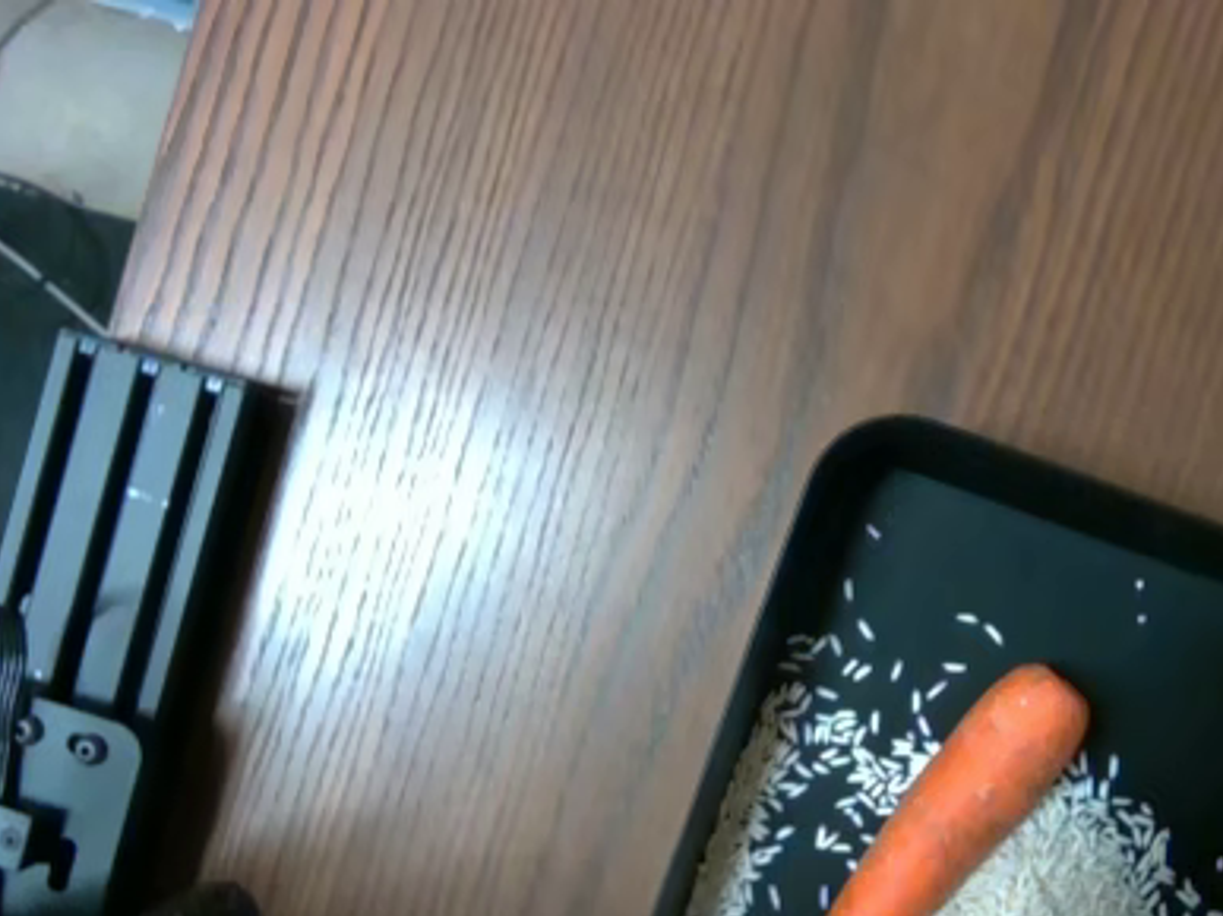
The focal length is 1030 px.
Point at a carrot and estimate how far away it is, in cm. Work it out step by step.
Pixel: (984, 784)
Edge pixels: (880, 832), (953, 893)
Span in the image = √((953 − 880)² + (893 − 832)²) = 95 px
Physical span ≈ 2.7 cm
Distance from the camera = focal length × physical span / span in the image = 1030 × 2.7 / 95 = 29.3 cm
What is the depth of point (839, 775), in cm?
30.6
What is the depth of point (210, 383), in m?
0.298
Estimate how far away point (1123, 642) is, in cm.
30.0
